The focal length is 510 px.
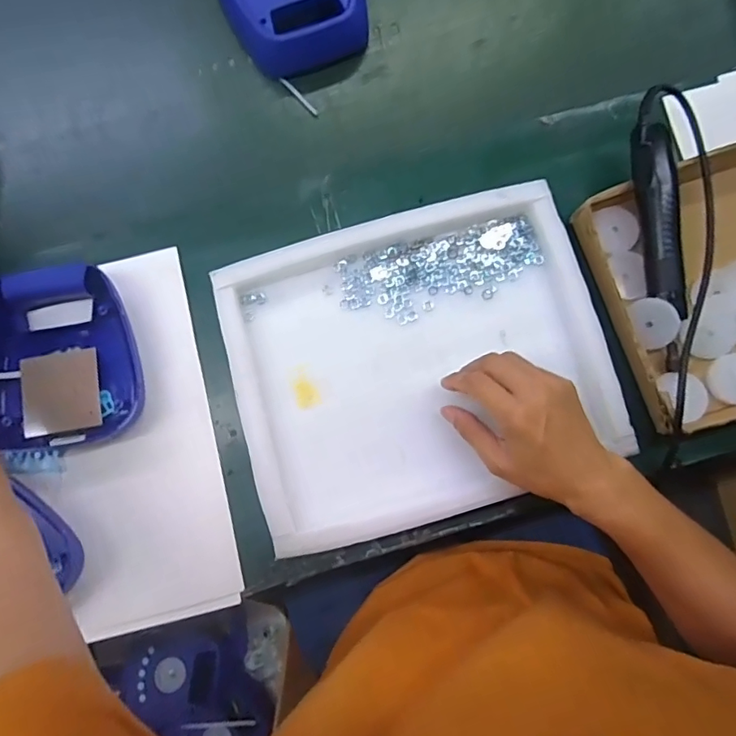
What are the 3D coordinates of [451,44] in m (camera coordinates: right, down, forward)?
(0.098, -0.380, 0.595)

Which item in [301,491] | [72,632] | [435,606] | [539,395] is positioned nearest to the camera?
[72,632]

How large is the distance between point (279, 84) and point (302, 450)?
0.42m

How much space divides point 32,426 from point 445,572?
0.47 metres

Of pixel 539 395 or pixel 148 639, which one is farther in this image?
pixel 148 639

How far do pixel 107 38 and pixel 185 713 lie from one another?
3.300 ft

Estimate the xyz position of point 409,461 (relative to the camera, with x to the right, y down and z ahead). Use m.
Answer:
(0.041, 0.092, 0.498)

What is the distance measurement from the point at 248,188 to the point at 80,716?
49.8 centimetres

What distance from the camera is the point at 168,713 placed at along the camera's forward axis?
83.7 cm

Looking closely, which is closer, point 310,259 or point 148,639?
point 310,259

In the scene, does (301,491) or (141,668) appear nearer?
(301,491)

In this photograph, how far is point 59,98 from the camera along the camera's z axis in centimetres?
61.0

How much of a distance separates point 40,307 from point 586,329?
1.821 feet

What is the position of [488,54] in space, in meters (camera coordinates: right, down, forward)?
(0.141, -0.366, 0.591)

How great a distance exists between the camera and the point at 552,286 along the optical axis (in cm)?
51.5

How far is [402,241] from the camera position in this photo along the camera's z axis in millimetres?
526

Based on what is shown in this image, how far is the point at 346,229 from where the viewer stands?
0.53 meters

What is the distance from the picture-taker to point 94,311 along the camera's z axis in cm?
52.3

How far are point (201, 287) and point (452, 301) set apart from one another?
10.62 inches

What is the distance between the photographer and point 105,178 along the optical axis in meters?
0.58

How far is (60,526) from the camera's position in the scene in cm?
49.9

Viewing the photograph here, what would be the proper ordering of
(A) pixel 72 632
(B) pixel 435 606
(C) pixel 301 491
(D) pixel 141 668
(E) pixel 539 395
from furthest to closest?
(D) pixel 141 668
(B) pixel 435 606
(C) pixel 301 491
(E) pixel 539 395
(A) pixel 72 632

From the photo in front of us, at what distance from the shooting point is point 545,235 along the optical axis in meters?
0.51
